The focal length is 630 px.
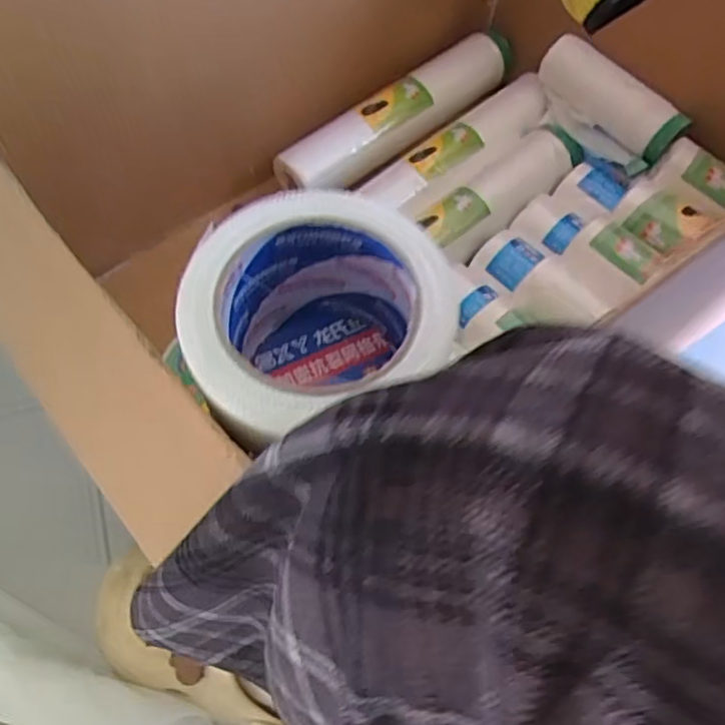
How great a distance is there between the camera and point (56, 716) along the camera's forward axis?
0.422 metres

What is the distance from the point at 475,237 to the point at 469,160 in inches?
3.79

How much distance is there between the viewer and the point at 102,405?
17.61 inches

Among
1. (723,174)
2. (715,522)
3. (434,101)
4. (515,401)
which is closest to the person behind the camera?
(715,522)

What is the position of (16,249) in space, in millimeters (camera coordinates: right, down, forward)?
(-273, -89, 500)

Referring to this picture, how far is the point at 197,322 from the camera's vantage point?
0.854ft

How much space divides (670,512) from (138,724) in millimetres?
447

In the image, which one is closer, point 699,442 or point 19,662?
point 699,442

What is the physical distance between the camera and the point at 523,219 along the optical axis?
0.634 metres

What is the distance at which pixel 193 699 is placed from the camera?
47.4 centimetres

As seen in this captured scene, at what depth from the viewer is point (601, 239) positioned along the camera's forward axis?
1.815 feet

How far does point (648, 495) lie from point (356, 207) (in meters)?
0.214

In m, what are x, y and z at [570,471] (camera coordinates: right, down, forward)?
(0.037, 0.019, 0.112)

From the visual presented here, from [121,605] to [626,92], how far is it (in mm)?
675

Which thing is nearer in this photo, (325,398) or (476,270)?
(325,398)

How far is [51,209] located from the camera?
612 mm

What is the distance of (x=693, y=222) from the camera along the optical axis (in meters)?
0.561

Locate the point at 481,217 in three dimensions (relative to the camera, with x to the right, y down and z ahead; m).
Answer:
(0.120, -0.146, 0.640)

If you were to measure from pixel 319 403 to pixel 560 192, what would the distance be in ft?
1.625

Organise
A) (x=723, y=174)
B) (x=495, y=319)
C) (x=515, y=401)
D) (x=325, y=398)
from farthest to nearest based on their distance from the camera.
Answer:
(x=723, y=174)
(x=495, y=319)
(x=325, y=398)
(x=515, y=401)

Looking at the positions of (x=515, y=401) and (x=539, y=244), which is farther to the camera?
(x=539, y=244)

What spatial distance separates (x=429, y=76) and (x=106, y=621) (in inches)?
24.94

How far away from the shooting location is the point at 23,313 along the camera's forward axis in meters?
0.495
